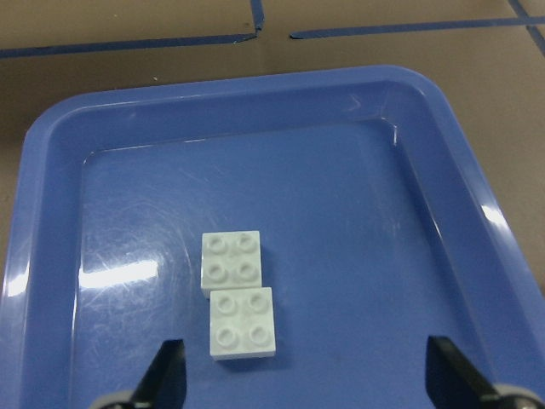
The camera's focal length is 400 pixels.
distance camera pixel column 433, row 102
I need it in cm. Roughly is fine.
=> It's 26cm away.
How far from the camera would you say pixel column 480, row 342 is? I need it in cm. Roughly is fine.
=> It's roughly 21cm from the lens.
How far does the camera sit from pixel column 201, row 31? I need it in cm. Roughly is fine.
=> Roughly 33cm from the viewpoint.
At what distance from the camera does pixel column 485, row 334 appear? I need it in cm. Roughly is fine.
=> Approximately 21cm.
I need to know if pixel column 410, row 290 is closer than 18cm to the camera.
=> no
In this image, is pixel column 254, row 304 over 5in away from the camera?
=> yes
